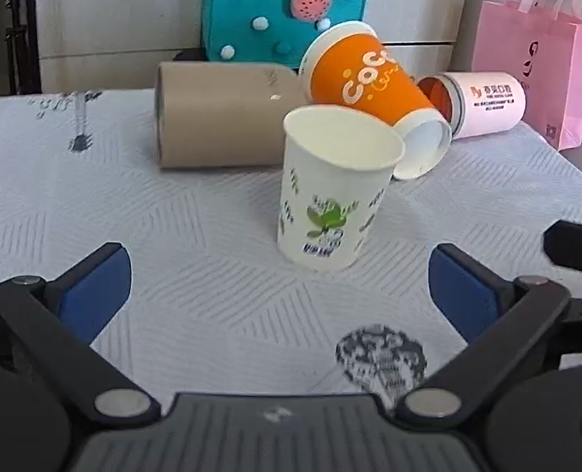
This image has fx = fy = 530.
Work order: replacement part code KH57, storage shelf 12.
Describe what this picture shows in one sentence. A black gripper reaches toward a white cup with a green leaf print on a patterned grey surface, with tan, orange and red-and-white items lying behind it.
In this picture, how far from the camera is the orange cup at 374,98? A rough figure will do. roughly 39 centimetres
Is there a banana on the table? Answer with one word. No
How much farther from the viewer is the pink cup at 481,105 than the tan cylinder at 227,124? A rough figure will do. roughly 10 centimetres
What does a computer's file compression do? It makes files take up less storage space.
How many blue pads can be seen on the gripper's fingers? There are two blue pads on the gripper's fingers.
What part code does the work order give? Part code KH57
